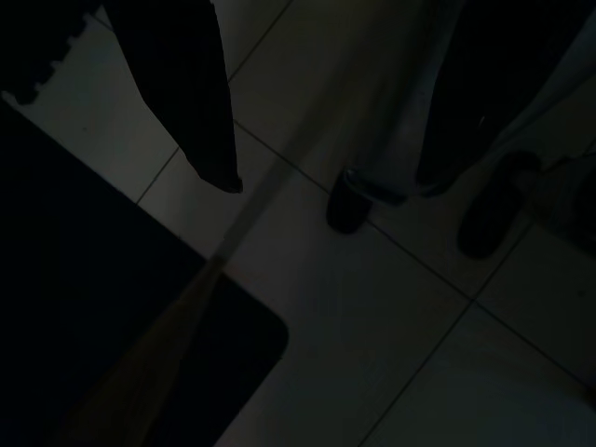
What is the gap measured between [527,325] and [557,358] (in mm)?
69

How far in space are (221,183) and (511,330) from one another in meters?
0.631

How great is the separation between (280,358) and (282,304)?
0.091m

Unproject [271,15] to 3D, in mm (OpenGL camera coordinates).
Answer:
(-47, 377, -643)

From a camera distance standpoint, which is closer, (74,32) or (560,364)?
(560,364)

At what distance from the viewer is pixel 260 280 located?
2.061ft

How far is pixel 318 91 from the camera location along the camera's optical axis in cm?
63.0

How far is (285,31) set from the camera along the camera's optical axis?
64.0 centimetres

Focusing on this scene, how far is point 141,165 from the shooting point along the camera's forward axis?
66.4cm

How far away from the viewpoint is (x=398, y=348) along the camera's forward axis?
60.3 centimetres

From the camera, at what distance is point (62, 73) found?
0.690 metres

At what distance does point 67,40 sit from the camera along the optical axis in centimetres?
69.1

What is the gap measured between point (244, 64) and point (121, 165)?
286mm

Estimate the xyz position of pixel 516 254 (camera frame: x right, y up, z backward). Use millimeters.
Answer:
(350, -40, -588)

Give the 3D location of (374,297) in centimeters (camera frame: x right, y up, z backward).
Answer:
(12.6, -11.1, -60.7)

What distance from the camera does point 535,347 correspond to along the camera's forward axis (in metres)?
0.584

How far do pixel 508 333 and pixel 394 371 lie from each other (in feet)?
0.632

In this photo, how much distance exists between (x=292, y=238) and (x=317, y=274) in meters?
0.072

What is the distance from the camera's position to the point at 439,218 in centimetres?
60.1
